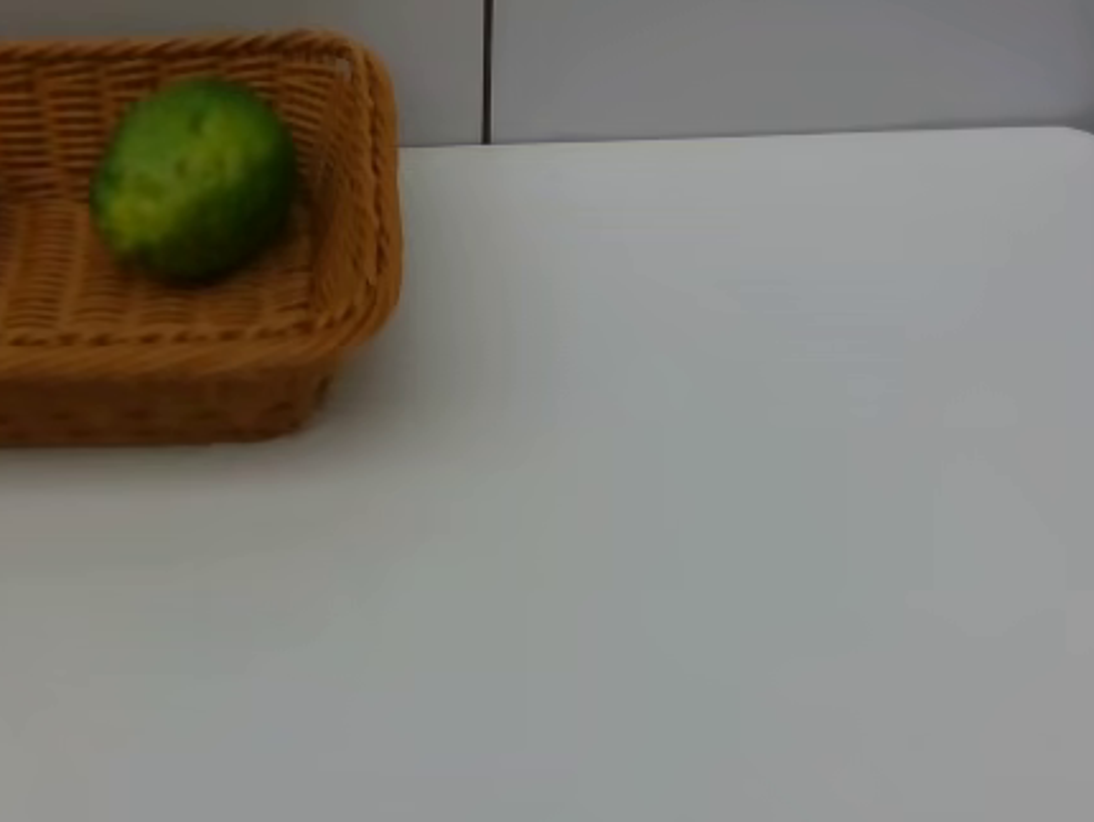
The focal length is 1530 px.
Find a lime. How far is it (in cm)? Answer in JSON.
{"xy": [197, 174], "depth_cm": 55.9}
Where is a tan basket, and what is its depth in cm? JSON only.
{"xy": [39, 344], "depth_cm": 49.1}
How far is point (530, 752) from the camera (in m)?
0.46
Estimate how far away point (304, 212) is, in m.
0.63
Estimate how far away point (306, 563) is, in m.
0.51
